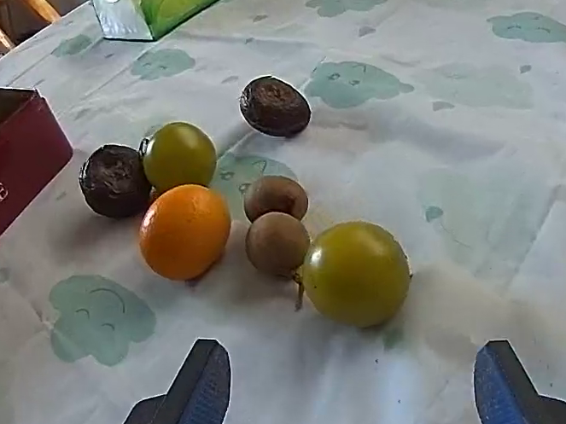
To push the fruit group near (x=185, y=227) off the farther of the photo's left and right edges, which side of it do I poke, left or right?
Left.
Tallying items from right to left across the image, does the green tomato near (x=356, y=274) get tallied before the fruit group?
Yes.
